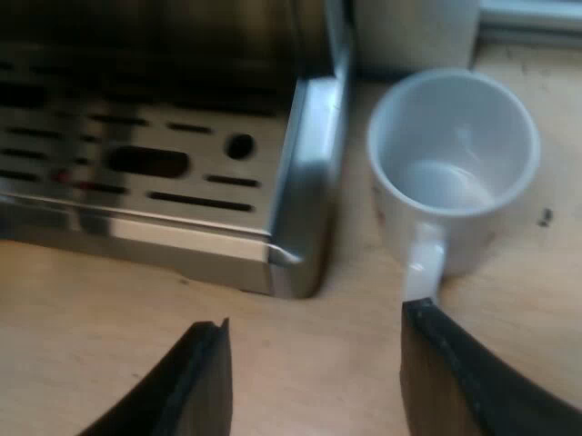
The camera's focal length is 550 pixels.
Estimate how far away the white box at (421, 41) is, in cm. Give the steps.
Physical size ≈ 7.7 cm
Opposite edges: (356, 41), (475, 41)
Size in pixels = 475 − 356 = 119 px
Distance = focal length × physical size ÷ size in pixels = 550 × 7.7 ÷ 119 = 35.6 cm
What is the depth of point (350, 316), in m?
0.35
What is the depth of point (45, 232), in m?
0.35
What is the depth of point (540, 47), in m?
0.40
